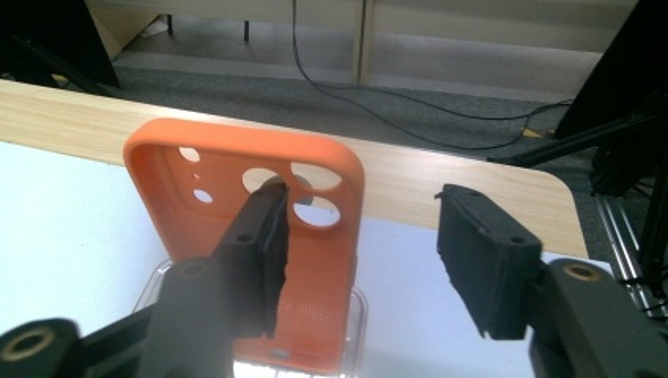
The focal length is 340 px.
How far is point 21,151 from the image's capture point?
304 millimetres

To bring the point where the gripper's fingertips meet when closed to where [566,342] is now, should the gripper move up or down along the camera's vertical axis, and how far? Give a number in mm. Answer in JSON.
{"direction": "down", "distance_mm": 18}

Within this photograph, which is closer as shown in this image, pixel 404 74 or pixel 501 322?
pixel 501 322

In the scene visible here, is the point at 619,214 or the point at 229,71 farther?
the point at 229,71

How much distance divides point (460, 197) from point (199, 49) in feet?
6.179

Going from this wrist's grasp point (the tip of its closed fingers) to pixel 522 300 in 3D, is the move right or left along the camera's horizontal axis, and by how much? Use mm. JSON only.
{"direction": "right", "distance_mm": 30}

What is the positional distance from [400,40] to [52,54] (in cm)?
147.1

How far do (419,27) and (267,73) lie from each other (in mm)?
709

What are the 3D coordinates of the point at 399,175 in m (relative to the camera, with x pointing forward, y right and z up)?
(0.318, 0.061, 0.012)

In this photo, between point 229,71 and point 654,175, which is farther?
point 229,71

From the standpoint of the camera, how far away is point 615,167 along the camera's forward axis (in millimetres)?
1076

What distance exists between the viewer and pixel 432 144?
131.4cm

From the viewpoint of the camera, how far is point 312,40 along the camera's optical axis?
5.602 ft

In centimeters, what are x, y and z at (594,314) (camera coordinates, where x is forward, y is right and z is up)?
(5.3, 4.1, -2.0)

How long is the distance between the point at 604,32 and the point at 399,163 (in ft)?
4.160

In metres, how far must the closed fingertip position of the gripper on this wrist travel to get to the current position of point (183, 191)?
0.059

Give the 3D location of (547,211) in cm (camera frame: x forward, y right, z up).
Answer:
(29.5, 18.6, -2.0)

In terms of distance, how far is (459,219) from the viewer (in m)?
0.085

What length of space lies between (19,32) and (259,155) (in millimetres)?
1609

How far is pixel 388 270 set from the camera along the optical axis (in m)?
0.239

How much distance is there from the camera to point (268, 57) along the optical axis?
1654 mm

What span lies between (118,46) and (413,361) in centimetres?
197.9

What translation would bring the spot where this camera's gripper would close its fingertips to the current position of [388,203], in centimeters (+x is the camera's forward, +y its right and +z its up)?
(18.6, 3.9, -0.7)

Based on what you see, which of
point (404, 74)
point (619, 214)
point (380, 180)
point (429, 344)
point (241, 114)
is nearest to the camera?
point (429, 344)

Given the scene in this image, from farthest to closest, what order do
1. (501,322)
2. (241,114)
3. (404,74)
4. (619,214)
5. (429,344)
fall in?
(404,74) → (241,114) → (619,214) → (429,344) → (501,322)

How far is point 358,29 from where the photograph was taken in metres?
1.294

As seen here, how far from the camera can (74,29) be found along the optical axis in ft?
3.685
